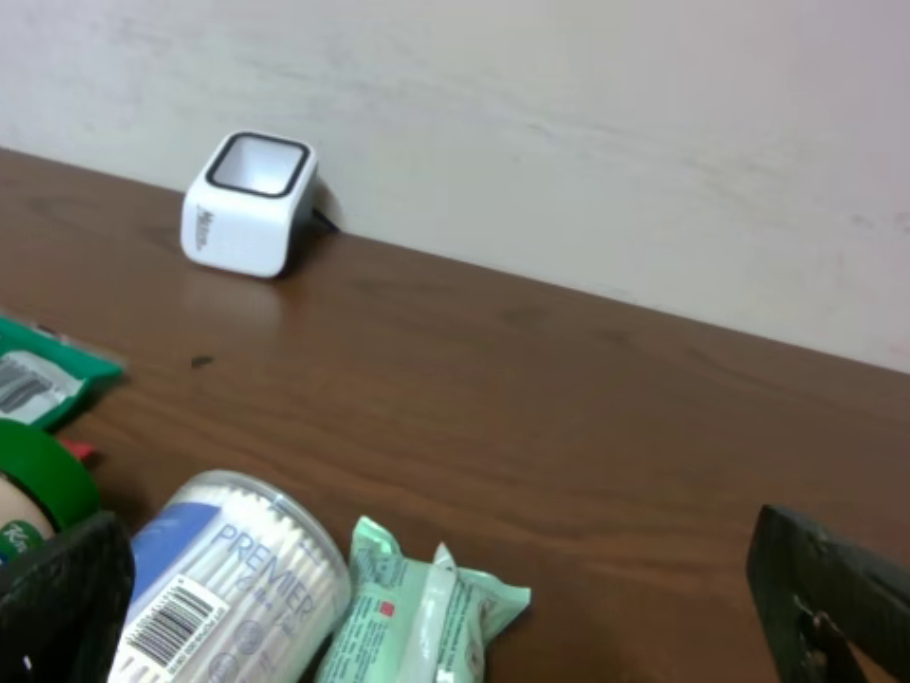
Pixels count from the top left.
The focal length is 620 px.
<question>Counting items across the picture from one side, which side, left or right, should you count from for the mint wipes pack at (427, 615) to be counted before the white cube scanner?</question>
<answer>right</answer>
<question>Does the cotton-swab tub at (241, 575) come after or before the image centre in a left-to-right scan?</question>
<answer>before</answer>
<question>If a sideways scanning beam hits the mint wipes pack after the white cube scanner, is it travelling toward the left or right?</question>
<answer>right</answer>
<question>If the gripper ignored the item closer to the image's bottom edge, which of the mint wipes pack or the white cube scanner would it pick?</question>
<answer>the white cube scanner</answer>
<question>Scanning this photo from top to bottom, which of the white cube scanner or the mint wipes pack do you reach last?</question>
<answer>the mint wipes pack</answer>
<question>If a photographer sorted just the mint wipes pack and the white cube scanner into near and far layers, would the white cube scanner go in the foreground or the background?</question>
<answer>the background</answer>
